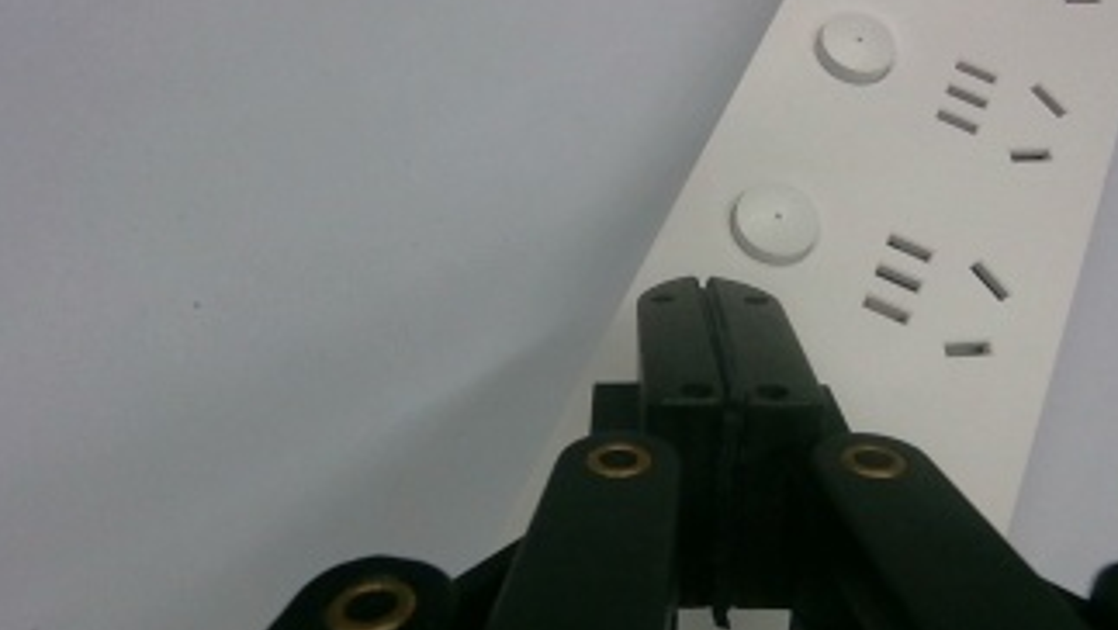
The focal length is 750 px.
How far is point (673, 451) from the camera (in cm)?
7.8
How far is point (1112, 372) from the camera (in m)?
0.159
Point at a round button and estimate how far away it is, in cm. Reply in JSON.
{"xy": [777, 216], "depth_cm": 12.8}
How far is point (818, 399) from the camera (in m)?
0.083
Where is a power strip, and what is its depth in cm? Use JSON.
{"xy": [891, 188], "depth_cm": 13.3}
